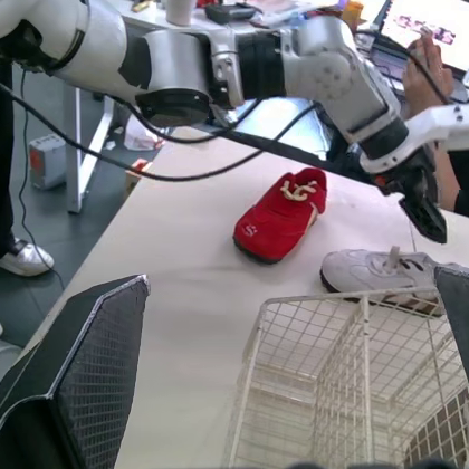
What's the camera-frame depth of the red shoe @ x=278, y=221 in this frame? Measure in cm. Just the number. 53.1
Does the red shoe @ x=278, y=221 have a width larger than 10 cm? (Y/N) N
